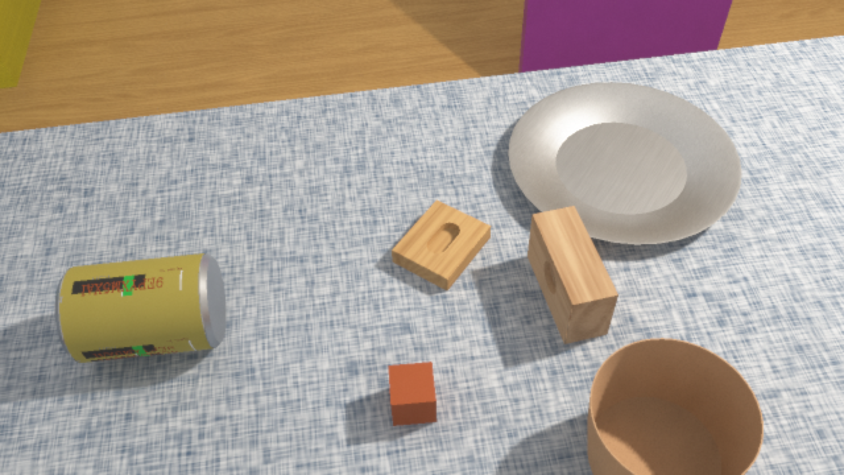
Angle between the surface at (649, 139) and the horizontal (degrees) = 0
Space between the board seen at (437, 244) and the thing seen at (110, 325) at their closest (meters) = 0.140
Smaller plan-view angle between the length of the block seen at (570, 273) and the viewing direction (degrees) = 12
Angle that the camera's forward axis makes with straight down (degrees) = 40
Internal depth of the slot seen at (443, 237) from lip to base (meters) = 0.008
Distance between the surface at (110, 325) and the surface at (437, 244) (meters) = 0.268
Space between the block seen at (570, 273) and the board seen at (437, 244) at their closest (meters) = 0.037
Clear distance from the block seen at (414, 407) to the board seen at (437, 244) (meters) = 0.087
